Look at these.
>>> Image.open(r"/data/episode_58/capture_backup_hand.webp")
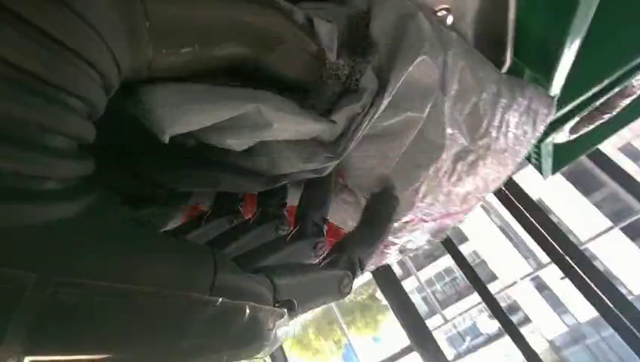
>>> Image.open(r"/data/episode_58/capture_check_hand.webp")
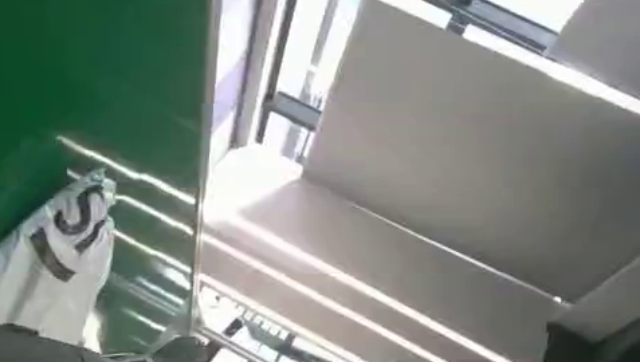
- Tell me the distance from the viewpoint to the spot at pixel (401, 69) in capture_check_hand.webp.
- The camera is 3.66 m from the spot at pixel (401, 69) in capture_check_hand.webp.
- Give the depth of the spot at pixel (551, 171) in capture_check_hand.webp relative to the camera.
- 3.69 m from the camera.
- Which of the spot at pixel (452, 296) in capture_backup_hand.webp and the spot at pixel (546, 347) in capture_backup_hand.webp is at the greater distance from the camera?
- The spot at pixel (452, 296) in capture_backup_hand.webp is farther.
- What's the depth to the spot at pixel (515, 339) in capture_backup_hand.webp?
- Approximately 2.29 m.
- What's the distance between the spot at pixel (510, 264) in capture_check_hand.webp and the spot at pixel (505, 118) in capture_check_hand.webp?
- roughly 1.30 m
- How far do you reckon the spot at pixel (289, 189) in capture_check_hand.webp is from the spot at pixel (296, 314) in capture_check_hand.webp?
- That's roughly 1.03 m.
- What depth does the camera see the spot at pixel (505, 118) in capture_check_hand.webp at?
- It's about 3.59 m away.
